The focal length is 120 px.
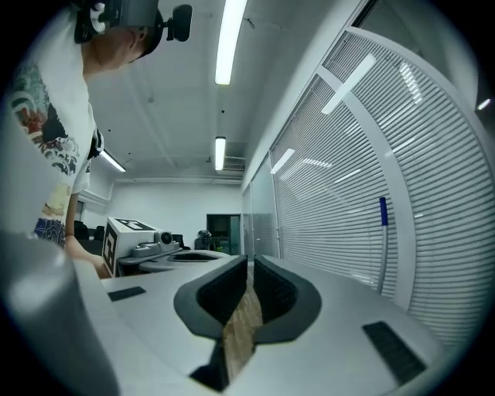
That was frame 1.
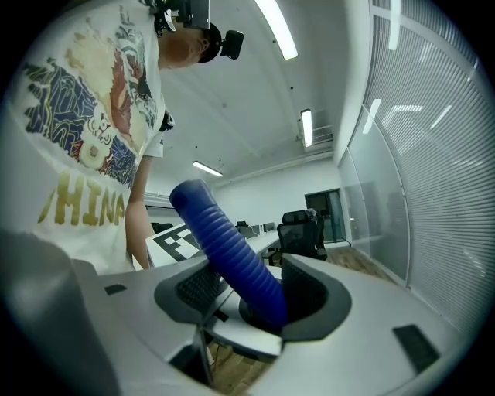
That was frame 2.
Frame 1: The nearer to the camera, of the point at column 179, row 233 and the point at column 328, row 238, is the point at column 328, row 238.
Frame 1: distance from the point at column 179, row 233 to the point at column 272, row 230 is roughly 10.9 ft
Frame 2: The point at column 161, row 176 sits 13.0 ft from the camera.
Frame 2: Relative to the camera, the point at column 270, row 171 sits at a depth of 14.8 ft.
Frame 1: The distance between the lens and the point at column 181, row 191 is 12.5 ft.
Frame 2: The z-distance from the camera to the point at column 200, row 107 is 7.2 ft.
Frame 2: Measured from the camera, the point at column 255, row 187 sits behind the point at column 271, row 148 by 3.0 ft.
